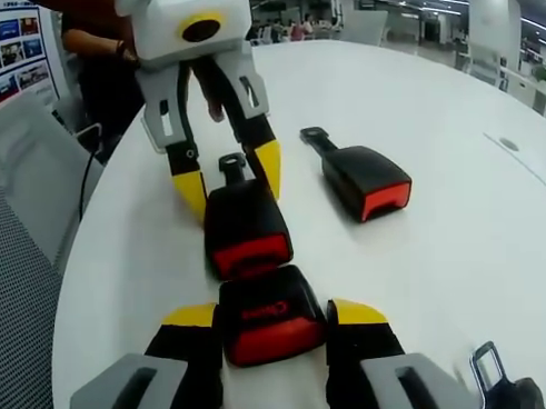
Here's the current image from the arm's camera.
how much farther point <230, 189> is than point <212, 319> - 82mm
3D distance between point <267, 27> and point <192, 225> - 5970mm
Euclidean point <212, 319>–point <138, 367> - 43mm
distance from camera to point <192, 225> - 186mm
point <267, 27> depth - 4413mm
